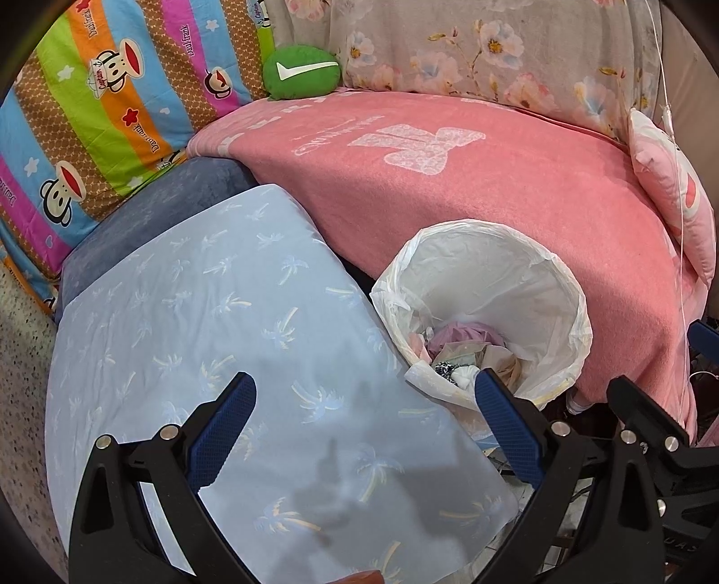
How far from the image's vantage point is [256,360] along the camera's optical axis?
27.1 centimetres

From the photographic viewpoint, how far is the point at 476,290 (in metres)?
0.423

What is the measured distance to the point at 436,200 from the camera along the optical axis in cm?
38.1

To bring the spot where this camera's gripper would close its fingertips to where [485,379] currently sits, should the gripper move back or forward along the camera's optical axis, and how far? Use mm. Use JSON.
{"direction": "back", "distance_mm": 29}

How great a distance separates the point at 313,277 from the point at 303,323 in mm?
69

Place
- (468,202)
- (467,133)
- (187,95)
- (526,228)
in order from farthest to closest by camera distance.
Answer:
(187,95)
(467,133)
(468,202)
(526,228)

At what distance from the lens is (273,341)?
0.937 ft

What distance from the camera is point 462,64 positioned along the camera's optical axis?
66.2 centimetres

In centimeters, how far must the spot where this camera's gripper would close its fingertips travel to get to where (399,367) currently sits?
13.3

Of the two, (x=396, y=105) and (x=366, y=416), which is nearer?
(x=366, y=416)

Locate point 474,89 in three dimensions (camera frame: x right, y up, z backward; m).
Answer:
(0.384, 0.719, -0.722)

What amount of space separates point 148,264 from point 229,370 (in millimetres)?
331

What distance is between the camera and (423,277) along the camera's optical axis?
39.1 centimetres

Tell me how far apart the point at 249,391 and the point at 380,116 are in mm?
762

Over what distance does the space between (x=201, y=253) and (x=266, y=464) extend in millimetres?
352

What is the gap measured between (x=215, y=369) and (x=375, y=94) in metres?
1.044

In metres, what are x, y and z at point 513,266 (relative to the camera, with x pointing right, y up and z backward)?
(0.210, 0.039, -0.352)

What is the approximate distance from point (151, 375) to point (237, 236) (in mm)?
261

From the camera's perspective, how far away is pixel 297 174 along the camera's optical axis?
0.541 metres

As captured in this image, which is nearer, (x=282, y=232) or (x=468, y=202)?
(x=468, y=202)

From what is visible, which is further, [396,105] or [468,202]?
[396,105]

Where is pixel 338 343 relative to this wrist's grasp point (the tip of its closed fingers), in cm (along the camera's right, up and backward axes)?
(-2.8, -1.6, -14.7)

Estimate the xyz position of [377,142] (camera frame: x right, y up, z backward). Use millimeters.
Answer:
(23, 307, -501)

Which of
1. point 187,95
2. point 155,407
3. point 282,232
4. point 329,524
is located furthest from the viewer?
point 187,95

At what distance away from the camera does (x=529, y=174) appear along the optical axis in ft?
1.312

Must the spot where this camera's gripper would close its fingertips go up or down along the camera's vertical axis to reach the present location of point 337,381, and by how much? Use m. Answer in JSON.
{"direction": "down", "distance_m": 0.049}

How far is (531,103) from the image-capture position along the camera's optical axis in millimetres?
624
